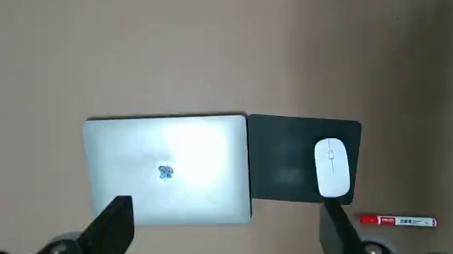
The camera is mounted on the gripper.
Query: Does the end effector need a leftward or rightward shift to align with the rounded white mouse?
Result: Right, that's it.
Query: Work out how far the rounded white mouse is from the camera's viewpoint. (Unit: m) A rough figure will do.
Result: It's 0.56 m away.
